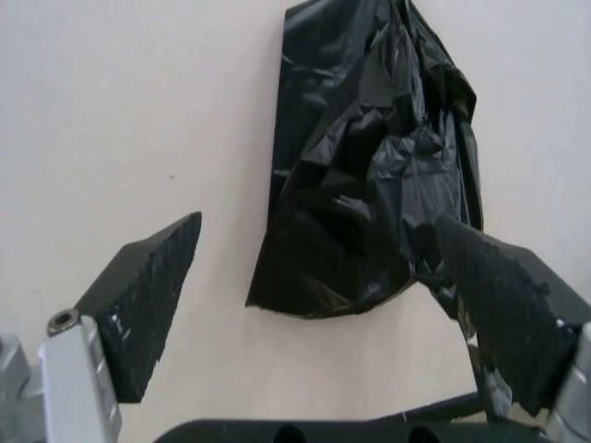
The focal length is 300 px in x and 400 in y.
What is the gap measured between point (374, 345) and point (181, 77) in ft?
1.747

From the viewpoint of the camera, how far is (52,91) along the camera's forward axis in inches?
14.47

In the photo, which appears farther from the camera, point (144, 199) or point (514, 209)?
point (514, 209)

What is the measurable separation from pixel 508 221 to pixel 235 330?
62.4cm

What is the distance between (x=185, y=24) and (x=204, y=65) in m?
0.043

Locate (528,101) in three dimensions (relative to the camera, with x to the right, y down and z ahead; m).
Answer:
(0.481, -0.190, 0.606)

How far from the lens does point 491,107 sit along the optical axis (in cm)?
58.3

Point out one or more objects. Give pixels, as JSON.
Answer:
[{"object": "bag", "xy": [369, 166]}]

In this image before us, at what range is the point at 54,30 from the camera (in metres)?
0.353

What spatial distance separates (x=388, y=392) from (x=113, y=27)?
731 mm

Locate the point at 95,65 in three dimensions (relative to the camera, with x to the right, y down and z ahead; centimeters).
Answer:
(-25.2, -15.2, 37.4)

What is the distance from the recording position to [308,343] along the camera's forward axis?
0.589 m

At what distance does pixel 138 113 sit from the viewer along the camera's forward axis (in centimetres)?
40.2

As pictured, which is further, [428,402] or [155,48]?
[428,402]

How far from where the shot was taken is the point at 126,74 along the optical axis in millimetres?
387

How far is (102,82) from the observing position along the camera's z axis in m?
0.381

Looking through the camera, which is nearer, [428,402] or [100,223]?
[100,223]

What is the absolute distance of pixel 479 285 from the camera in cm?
9.5
